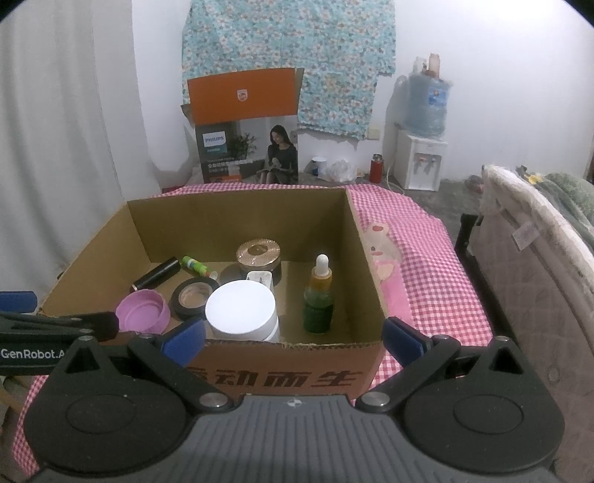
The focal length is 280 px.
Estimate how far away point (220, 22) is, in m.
1.250
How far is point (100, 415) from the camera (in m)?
0.041
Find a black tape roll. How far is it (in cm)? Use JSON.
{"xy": [188, 299], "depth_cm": 33.3}
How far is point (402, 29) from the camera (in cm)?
121.0
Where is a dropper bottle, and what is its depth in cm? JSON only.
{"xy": [318, 301], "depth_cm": 26.7}
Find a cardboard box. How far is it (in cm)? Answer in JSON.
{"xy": [205, 227], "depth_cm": 36.9}
